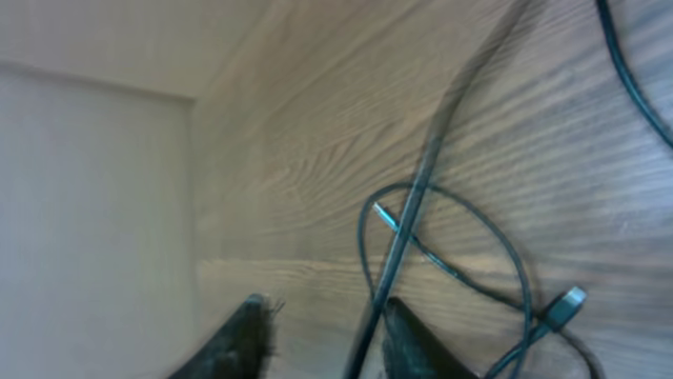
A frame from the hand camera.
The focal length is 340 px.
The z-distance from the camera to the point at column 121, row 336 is 71.2 cm.
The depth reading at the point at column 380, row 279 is 31.9 cm.
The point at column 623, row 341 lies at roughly 17.7 cm from the camera.
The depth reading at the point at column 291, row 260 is 44.9 cm.
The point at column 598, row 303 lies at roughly 18.6 cm from the camera.
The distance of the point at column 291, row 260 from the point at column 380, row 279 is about 16.4 cm.
